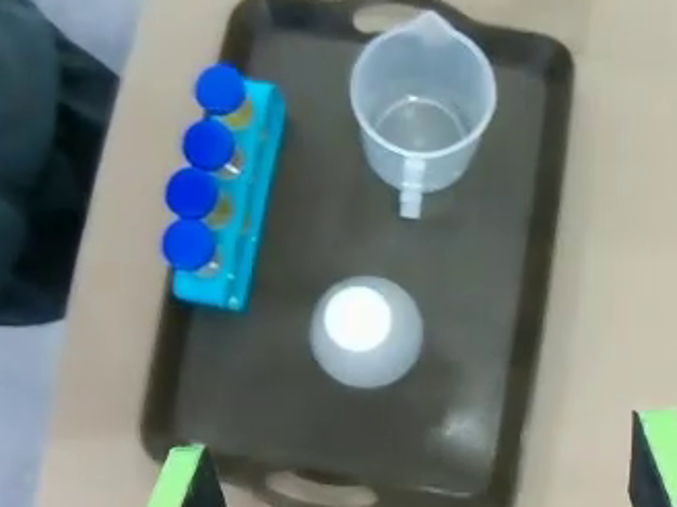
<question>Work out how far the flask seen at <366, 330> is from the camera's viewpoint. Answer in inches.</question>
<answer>17.1 inches, roughly.</answer>
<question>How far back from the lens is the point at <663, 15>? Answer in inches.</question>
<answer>Looks like 23.7 inches.</answer>
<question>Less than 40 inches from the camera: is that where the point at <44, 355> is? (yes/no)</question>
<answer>no</answer>
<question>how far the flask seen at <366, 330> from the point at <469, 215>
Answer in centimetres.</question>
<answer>Around 18.8 centimetres, point to point.</answer>
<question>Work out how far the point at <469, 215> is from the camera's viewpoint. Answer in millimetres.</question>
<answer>The point at <469, 215> sits about 582 millimetres away.</answer>
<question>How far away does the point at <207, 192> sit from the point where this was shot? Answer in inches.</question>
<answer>Somewhere near 19.1 inches.</answer>
